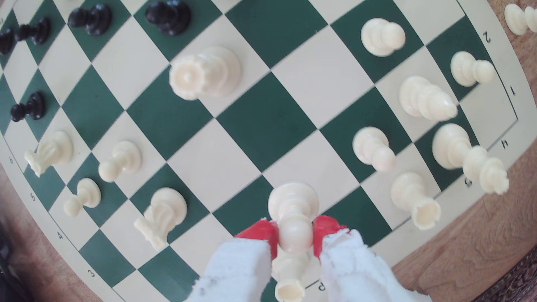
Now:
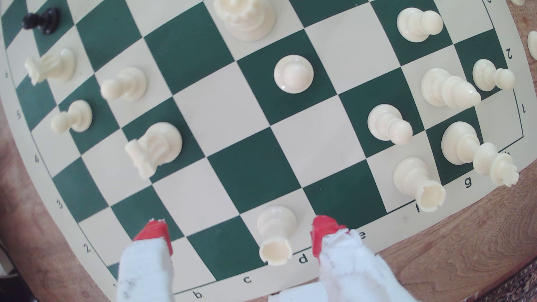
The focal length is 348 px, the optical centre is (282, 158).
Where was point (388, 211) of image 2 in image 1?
[392, 229]
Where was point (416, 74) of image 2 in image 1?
[392, 88]
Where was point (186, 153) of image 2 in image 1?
[192, 212]
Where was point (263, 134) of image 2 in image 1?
[257, 182]
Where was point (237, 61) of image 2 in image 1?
[216, 118]
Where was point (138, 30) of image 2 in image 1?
[119, 104]
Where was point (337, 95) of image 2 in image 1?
[318, 129]
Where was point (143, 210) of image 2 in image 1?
[168, 269]
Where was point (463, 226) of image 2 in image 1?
[472, 223]
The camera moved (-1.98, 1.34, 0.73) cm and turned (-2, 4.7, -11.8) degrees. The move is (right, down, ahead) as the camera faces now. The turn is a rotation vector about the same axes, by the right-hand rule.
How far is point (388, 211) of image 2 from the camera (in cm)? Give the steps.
Same point in image 1: (392, 229)
Lens distortion: too large to triangulate
Depth by eye ≈ 18.4 cm
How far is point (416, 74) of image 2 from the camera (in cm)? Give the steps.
Same point in image 1: (392, 88)
Lens distortion: too large to triangulate
Depth by eye ≈ 16.1 cm
